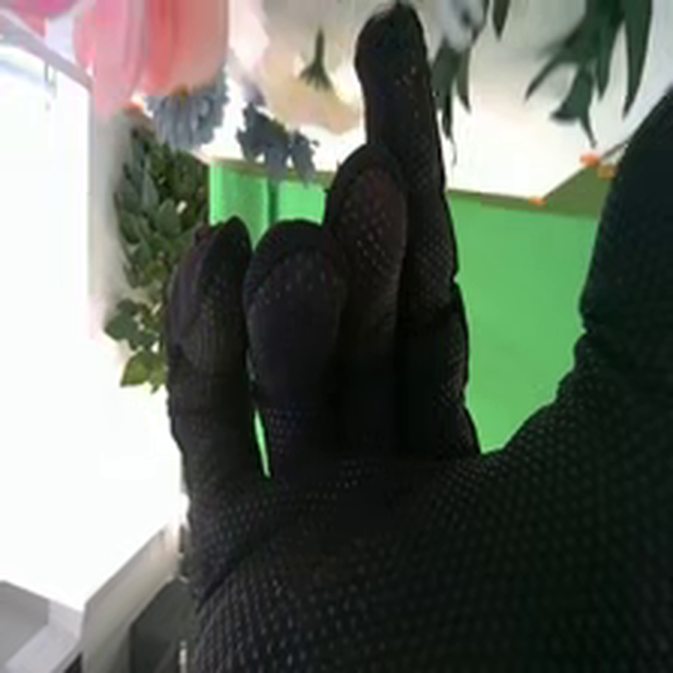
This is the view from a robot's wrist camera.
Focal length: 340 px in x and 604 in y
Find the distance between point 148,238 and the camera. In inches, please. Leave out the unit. 91.5
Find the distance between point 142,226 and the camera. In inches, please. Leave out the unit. 91.0
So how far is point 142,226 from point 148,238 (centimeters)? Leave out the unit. 5.7
